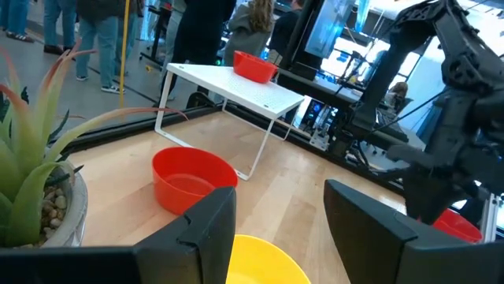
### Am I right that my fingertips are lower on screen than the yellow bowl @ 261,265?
No.

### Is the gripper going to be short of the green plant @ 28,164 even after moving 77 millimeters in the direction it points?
no

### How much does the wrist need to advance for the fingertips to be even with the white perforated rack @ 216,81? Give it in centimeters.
That'd be 37 centimeters.

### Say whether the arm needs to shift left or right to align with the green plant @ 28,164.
Left.

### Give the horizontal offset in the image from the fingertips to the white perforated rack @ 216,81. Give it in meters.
It comes to 0.08 meters left.

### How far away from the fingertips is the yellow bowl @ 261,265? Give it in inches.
My estimate: 7 inches.

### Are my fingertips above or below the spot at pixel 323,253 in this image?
The fingertips appear above the spot at pixel 323,253 in the image.

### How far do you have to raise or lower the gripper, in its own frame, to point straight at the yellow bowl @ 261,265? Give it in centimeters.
Move the gripper 15 centimeters down.

